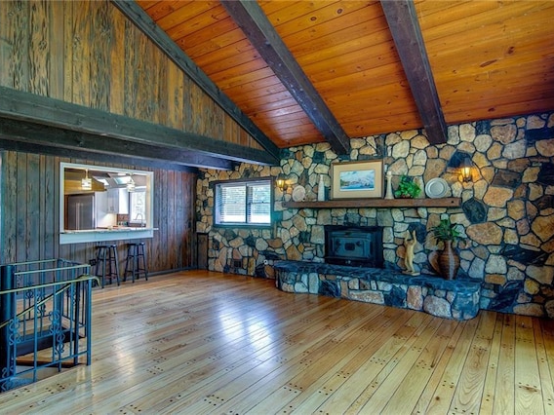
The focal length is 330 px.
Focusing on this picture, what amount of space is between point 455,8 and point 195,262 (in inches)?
282

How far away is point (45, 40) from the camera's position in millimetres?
3479

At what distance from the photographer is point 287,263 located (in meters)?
6.16

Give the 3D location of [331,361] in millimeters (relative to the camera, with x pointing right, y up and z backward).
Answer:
(509, -1449, -3067)

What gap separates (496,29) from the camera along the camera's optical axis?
333cm

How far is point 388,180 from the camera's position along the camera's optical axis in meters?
5.38

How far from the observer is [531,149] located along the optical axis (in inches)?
174

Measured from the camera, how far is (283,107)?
532 cm

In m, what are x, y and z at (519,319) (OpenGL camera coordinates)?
(3.19, -1.47, -4.27)

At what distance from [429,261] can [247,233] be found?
3.81 meters

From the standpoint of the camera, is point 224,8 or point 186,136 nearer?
point 224,8

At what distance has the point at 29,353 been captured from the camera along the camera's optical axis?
397cm

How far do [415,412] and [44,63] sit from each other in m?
4.61

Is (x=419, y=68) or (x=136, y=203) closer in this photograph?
(x=419, y=68)

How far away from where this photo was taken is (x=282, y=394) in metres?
2.52

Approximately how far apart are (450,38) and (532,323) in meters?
3.61

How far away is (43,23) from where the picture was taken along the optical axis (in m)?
3.48

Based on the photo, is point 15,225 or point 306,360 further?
point 15,225

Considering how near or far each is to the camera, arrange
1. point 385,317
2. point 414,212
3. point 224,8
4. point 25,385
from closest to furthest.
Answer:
point 25,385 → point 224,8 → point 385,317 → point 414,212

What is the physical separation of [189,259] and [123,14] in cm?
546

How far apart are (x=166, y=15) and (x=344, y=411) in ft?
15.6

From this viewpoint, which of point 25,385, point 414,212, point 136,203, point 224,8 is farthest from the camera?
point 136,203

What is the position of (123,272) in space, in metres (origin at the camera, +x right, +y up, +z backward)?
(-3.21, -1.36, -6.91)
